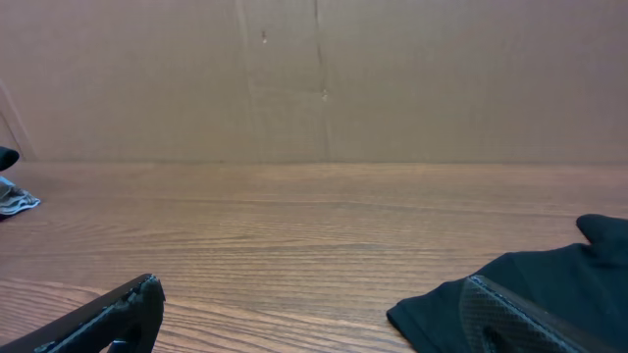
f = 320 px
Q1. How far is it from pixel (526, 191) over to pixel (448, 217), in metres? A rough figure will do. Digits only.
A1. 0.14

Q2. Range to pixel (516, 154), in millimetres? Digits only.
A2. 563

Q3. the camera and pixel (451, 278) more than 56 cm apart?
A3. no

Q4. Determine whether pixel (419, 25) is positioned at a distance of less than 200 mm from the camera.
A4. no

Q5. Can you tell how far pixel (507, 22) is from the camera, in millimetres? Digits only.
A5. 482

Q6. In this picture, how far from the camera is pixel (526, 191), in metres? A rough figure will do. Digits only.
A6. 0.48

